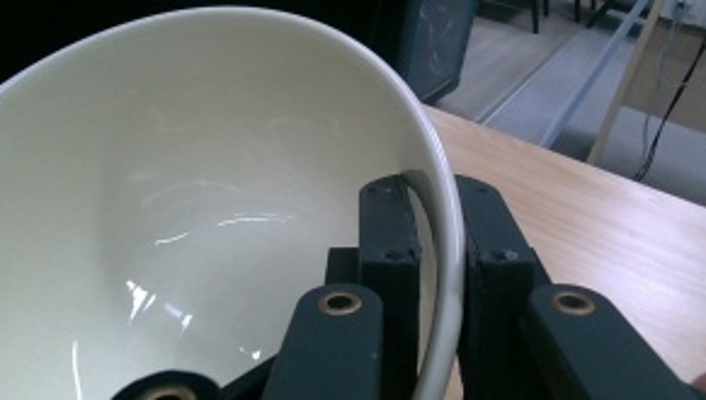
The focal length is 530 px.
1. I want to know how far the cream bowl at (171, 263) is from the camera. No need to be exact. Say it as you would aloud.
Eighteen centimetres
2. Work out how far the spot at (471, 299) is from the camera's viewpoint. No need to be exact. Say it as you would aloud.
Eight centimetres
3. How do the spot at (573, 231) and the spot at (306, 139) compare, which is closer to the camera?
The spot at (306, 139)
